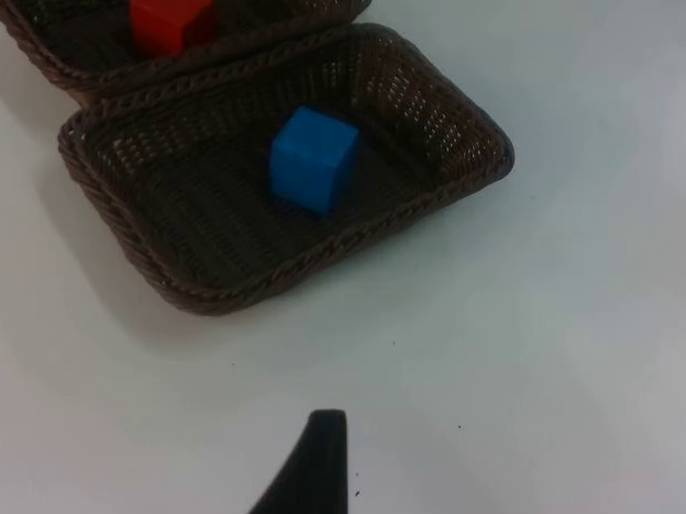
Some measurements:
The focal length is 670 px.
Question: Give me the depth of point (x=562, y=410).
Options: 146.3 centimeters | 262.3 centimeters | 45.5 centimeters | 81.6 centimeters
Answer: 45.5 centimeters

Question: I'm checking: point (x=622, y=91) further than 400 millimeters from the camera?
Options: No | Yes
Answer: Yes

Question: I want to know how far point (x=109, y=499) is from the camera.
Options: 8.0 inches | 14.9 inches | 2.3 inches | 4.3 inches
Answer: 14.9 inches

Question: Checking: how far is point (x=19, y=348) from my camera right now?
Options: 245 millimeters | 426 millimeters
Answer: 426 millimeters

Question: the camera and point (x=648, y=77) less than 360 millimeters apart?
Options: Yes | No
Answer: No

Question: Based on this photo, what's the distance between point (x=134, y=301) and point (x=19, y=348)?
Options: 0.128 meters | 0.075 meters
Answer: 0.075 meters

